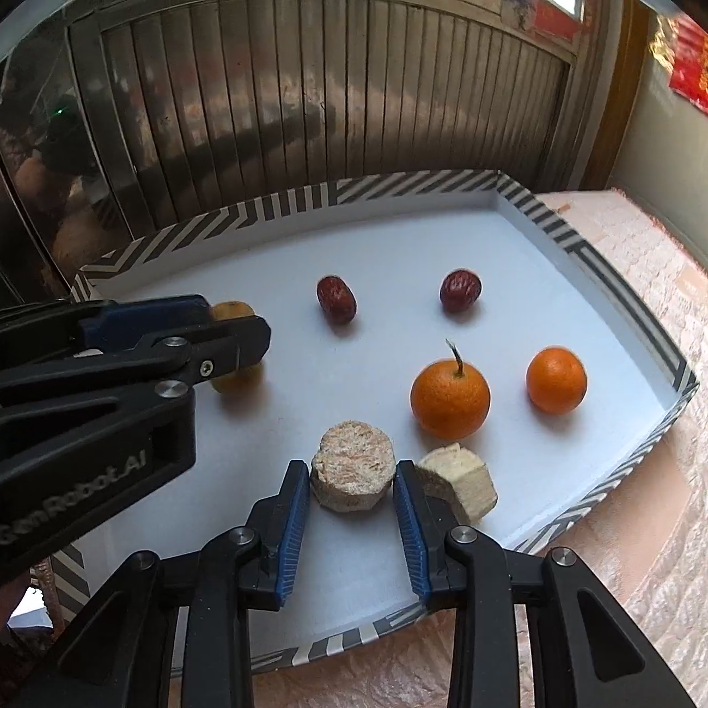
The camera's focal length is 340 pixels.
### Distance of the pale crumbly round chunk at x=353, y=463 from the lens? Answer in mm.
About 115 mm

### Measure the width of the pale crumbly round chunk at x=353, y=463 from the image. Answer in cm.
About 2.8 cm

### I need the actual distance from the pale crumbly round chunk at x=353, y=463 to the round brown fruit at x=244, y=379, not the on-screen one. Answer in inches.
About 2.4 in

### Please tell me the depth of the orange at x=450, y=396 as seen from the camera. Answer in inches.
About 4.7 in

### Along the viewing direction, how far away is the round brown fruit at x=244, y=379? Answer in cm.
About 14.2 cm

